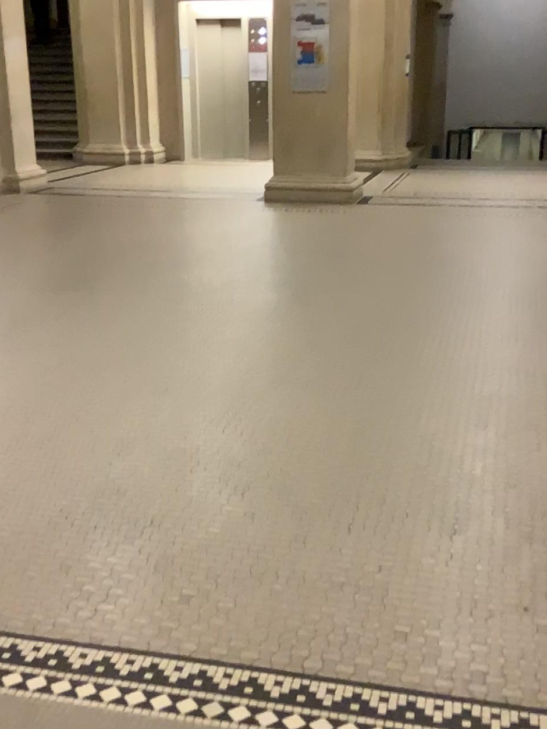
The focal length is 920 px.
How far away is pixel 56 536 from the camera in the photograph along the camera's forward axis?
114 inches

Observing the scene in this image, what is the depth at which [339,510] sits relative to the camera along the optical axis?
9.95 feet

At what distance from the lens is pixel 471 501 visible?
3.09 metres

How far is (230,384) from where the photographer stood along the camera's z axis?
423 centimetres

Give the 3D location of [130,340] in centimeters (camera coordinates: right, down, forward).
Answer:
(-75, -12, 487)

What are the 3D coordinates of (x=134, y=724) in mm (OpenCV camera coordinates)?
(-307, 798, 2061)

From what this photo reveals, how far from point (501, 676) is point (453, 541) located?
0.66m

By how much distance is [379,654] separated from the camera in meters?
2.30

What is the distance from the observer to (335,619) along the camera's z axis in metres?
2.44

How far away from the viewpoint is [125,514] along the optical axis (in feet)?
9.91

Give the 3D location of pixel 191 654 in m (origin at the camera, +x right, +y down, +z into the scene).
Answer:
(-0.20, 0.72, 2.30)

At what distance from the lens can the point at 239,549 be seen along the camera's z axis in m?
2.79

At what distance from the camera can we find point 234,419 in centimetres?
382
